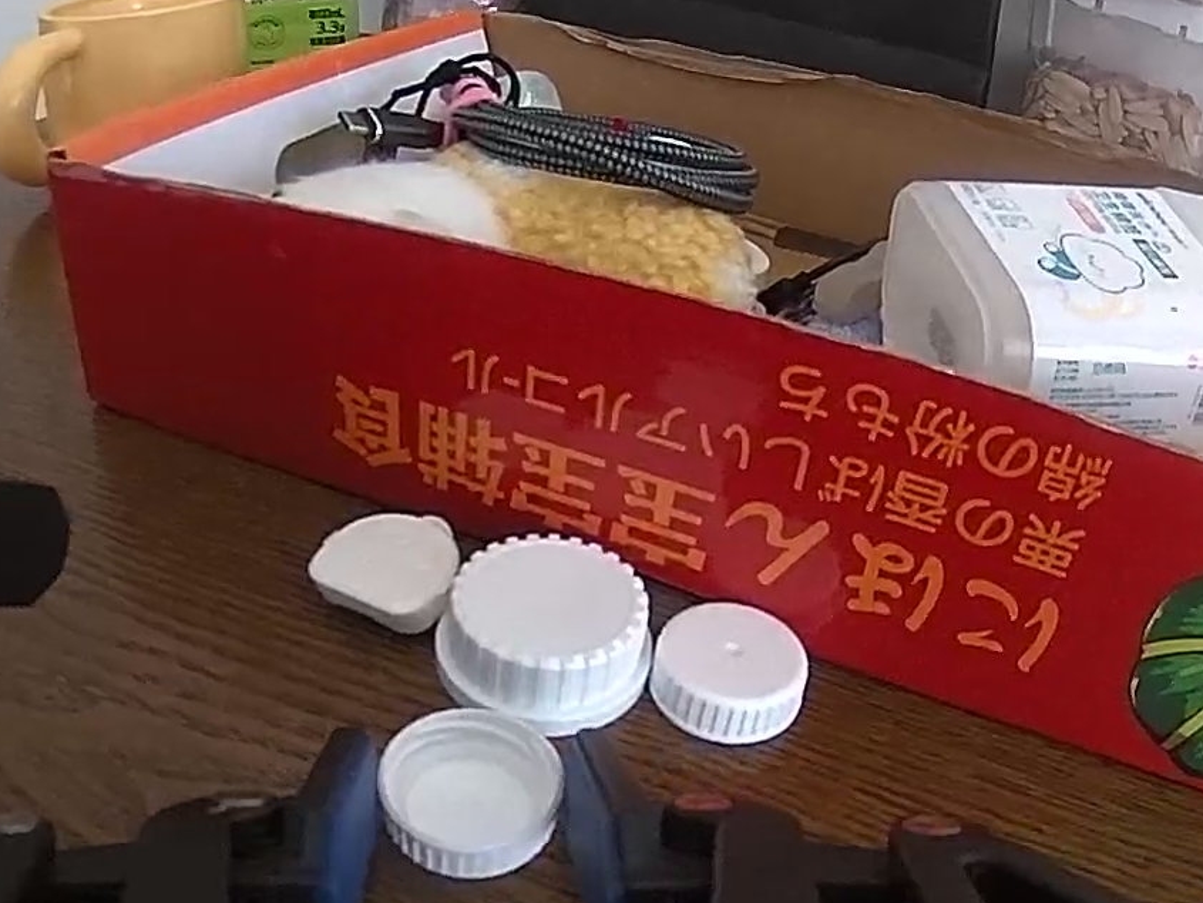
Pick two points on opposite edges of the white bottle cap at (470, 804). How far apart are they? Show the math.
True span: about 2.5 cm
Edge pixels: (470, 710), (470, 878)
Span in the image = 878 - 710 = 168 px
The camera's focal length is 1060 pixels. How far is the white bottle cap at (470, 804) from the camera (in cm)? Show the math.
Depth = focal length * true span / span in the image = 1060 * 2.5 / 168 = 15.8 cm
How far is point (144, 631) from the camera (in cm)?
20.5
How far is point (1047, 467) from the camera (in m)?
0.154
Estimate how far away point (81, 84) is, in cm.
39.6
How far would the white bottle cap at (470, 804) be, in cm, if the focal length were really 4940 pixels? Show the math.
Depth = focal length * true span / span in the image = 4940 * 2.5 / 168 = 73.5 cm
